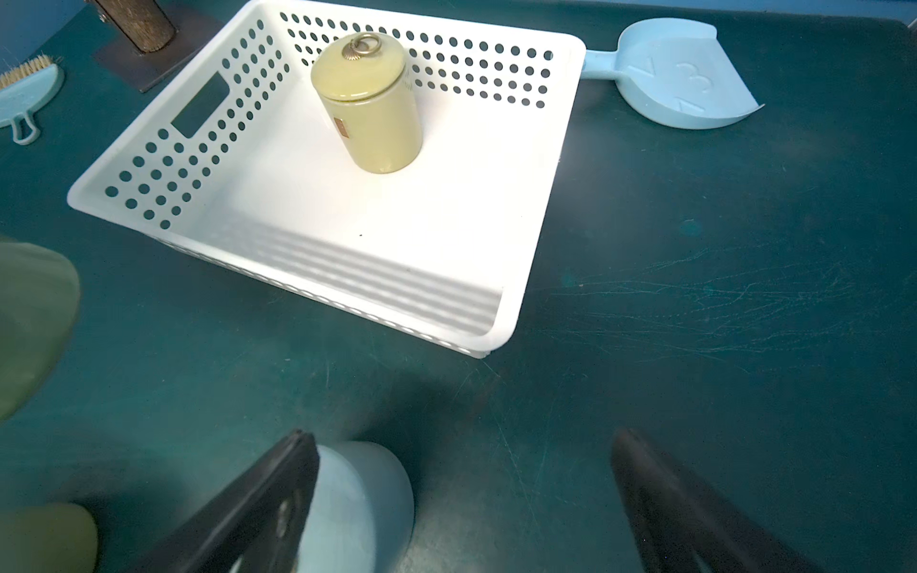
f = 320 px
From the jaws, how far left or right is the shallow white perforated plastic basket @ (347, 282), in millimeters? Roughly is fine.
left by 101
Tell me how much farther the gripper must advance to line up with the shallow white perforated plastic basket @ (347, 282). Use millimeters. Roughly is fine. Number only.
191
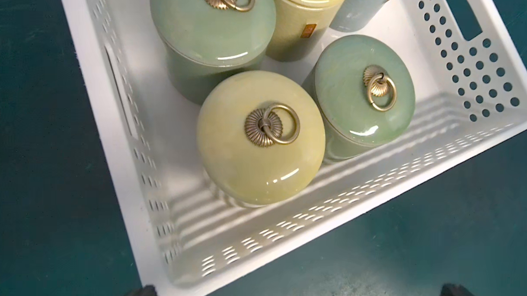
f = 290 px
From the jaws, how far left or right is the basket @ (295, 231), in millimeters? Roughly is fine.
left by 3
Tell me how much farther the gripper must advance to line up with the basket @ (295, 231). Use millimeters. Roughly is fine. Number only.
75
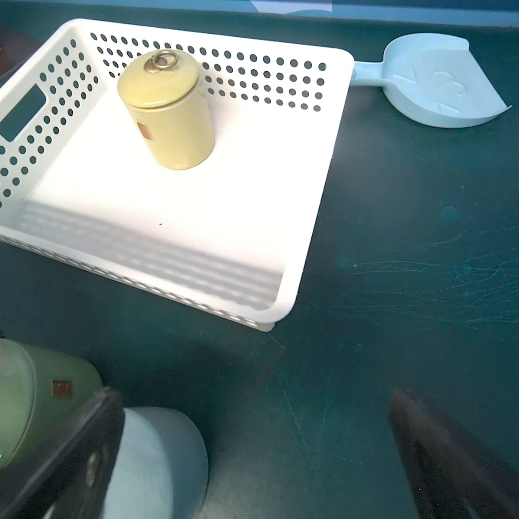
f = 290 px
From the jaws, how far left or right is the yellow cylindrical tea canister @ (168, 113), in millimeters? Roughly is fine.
left by 80
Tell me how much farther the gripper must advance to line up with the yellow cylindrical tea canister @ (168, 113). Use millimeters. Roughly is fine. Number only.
235
